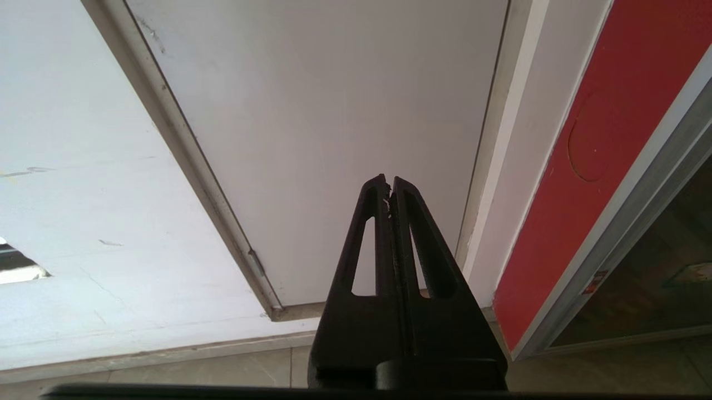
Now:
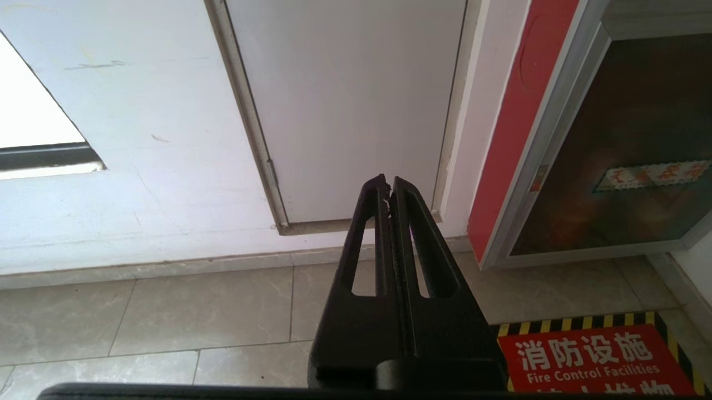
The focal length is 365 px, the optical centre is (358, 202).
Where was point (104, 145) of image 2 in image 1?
[42, 253]
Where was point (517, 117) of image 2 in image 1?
[566, 207]
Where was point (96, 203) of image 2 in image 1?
[47, 306]
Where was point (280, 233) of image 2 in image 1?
[272, 319]
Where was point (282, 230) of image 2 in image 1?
[274, 315]
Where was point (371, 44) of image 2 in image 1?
[370, 123]
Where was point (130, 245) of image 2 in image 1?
[98, 340]
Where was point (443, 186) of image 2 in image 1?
[463, 261]
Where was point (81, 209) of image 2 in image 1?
[30, 314]
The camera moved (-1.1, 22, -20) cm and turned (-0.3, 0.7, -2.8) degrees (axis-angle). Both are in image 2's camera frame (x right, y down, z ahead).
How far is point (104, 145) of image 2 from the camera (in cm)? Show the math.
Same point in image 1: (42, 253)
Lens distortion: small
Corrected for the turn = (42, 253) rotated by (0.3, -0.7, 2.8) degrees = (32, 236)
Parallax in y = 236 - 145 = 91 px
Pixels from centre = 236 - 202 = 34 px
Depth = (focal length * move down - pixels from centre * move ahead) / parallax = (365 * 22 - 34 * (-20)) / 91 = (8030 - (-680)) / 91 = 8710 / 91 = 95.7 cm
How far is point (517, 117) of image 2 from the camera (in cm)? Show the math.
Same point in image 1: (566, 207)
Lens distortion: small
Corrected for the turn = (566, 207) rotated by (0.3, -0.7, 2.8) degrees = (560, 215)
Parallax in y = 215 - 117 = 98 px
Pixels from centre = 215 - 202 = 13 px
Depth = (focal length * move down - pixels from centre * move ahead) / parallax = (365 * 22 - 13 * (-20)) / 98 = (8030 - (-260)) / 98 = 8290 / 98 = 84.6 cm
